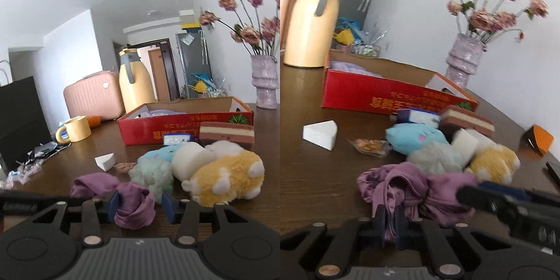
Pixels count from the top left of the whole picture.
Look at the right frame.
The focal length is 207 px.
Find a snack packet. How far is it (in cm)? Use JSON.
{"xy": [370, 146], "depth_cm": 27.1}
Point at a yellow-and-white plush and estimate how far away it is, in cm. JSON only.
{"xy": [494, 165], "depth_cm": 24.7}
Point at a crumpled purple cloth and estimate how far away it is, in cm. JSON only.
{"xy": [410, 192], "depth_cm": 16.1}
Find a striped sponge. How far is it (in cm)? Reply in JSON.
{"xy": [469, 120], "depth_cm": 33.8}
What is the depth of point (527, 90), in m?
0.688
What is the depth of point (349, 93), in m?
0.337
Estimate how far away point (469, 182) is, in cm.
16.5
